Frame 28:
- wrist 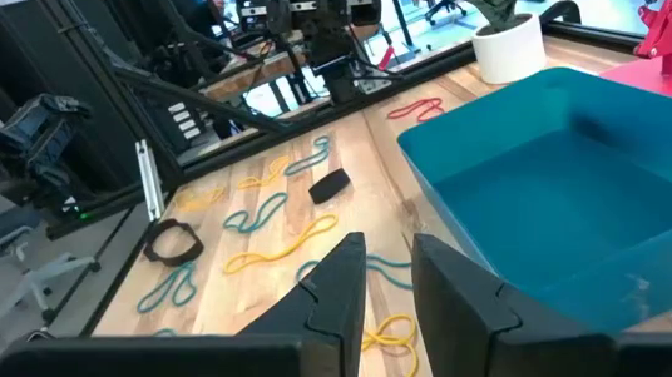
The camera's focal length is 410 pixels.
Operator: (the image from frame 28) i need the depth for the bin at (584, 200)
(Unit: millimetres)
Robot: 325 mm
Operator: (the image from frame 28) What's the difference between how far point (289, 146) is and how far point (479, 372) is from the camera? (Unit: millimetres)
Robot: 683 mm
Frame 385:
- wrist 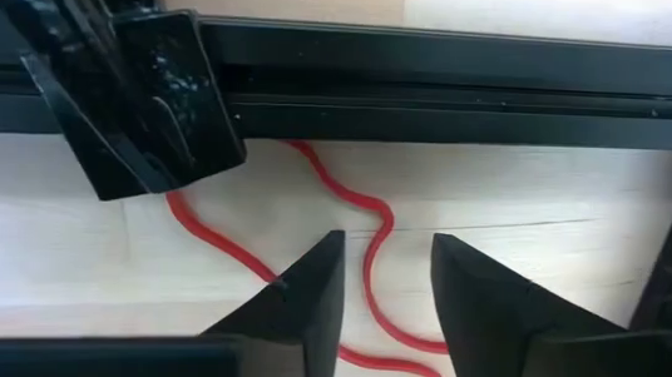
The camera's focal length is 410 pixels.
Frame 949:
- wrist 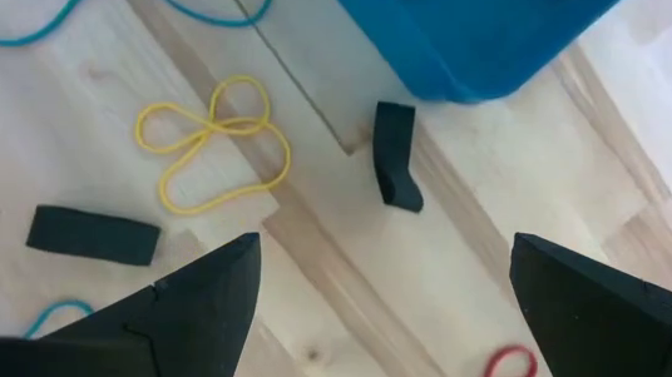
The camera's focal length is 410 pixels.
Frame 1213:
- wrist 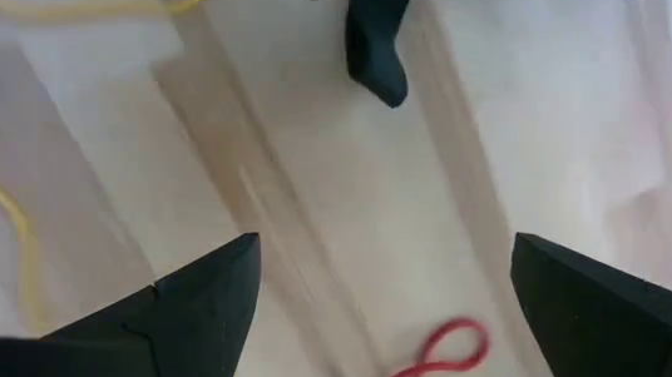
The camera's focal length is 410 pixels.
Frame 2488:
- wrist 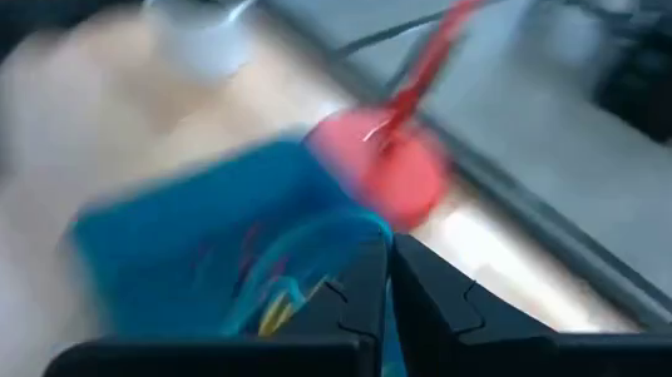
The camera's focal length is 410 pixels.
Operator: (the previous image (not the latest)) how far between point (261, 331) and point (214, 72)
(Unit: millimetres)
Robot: 97 mm
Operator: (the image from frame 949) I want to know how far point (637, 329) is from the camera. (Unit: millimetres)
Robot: 63 mm
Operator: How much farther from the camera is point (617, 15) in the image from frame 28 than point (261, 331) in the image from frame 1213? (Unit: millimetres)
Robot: 2334 mm
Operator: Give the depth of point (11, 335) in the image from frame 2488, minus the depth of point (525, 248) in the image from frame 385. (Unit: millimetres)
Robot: 161 mm
